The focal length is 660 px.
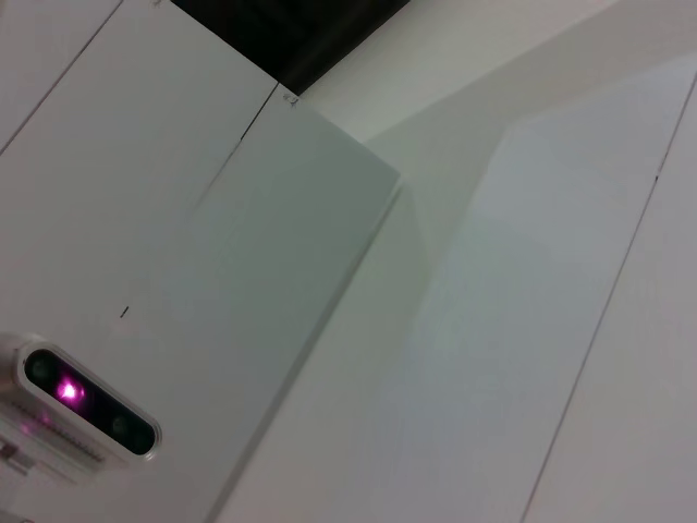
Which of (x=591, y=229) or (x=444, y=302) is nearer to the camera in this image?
(x=591, y=229)

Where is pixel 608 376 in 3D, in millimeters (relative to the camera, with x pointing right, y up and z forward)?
(278, -124, 732)

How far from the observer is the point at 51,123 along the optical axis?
1.34 m

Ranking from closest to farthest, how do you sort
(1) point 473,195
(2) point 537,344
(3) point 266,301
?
(2) point 537,344, (1) point 473,195, (3) point 266,301

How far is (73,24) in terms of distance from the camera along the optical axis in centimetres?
136.9

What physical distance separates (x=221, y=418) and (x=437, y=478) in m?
0.68

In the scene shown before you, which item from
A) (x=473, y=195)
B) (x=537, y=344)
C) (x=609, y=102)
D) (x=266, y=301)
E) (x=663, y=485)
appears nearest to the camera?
(x=663, y=485)

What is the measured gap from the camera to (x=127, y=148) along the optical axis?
1391 millimetres

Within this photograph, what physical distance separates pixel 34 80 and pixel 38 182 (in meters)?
0.21

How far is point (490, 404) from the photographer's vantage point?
0.86m

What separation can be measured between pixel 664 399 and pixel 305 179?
3.326ft

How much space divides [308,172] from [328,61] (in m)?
1.55

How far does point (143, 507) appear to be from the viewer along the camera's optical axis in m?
1.35

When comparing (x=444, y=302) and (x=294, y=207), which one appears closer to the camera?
(x=444, y=302)

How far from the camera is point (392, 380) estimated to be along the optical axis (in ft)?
3.59

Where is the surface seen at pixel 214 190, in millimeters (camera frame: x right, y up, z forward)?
(-311, 162, 1446)

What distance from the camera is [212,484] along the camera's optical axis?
1.40 metres

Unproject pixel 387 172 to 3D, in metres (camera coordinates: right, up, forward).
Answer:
(0.076, 0.221, 1.592)

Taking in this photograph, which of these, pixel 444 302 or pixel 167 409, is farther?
pixel 167 409

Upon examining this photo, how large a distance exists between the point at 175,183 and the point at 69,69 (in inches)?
12.17

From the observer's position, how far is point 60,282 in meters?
1.33

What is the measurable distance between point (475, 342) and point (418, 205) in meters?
0.51

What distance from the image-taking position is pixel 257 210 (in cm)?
147.5
